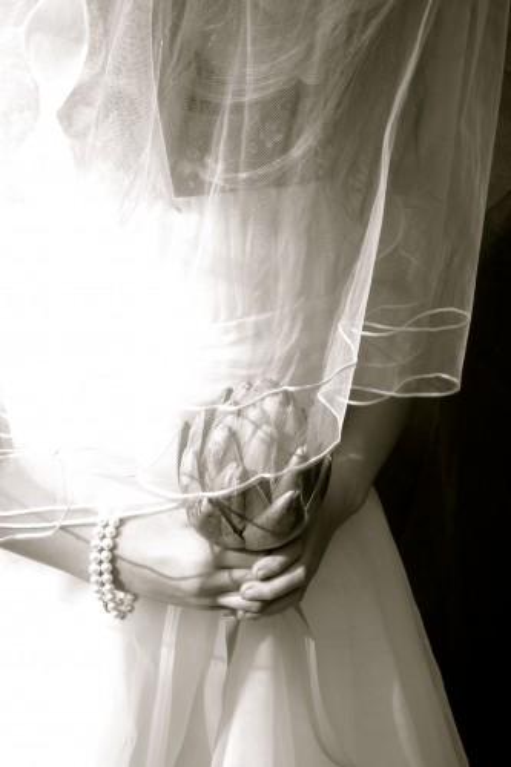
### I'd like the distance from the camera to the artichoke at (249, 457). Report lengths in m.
0.813

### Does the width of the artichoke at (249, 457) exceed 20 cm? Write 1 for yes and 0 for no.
0

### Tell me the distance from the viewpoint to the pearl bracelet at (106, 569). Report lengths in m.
0.888

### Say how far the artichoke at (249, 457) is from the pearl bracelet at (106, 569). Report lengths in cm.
15.0

